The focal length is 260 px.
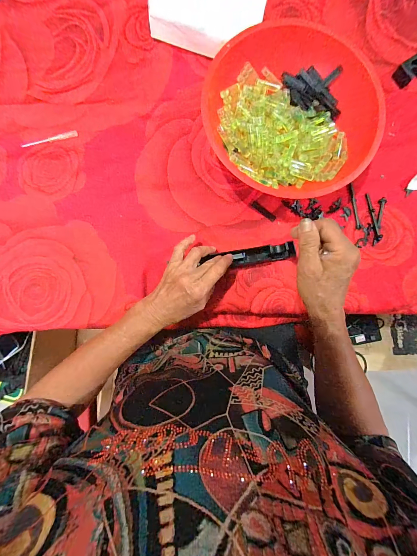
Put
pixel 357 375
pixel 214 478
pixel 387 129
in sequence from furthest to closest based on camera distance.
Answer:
pixel 387 129 → pixel 357 375 → pixel 214 478

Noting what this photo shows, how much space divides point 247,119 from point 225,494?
447mm

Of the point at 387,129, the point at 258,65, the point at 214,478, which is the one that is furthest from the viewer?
the point at 387,129

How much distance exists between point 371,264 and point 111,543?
0.457 meters

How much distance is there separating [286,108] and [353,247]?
0.268 metres

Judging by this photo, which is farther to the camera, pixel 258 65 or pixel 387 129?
pixel 387 129

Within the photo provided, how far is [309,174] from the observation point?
1.287 feet

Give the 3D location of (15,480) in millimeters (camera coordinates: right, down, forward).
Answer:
(-150, 157, 199)

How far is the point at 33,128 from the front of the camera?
41.3cm

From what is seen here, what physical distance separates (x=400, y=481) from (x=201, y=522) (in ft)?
0.759

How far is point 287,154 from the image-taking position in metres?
0.389

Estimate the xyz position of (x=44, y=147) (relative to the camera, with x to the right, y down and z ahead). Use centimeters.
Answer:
(-26.4, -21.0, 41.2)

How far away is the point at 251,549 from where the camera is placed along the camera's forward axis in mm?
145

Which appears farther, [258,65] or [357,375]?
[258,65]

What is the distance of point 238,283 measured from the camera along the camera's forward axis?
411 millimetres

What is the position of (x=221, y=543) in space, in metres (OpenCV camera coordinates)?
(0.007, 0.152, 0.146)

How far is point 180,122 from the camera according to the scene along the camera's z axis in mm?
418

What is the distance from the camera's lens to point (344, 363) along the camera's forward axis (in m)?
0.299

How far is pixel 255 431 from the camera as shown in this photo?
0.762 ft

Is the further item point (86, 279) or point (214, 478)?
point (86, 279)

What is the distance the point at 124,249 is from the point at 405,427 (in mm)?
1153

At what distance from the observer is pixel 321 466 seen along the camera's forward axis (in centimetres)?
20.6

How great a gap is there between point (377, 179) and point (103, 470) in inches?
21.06
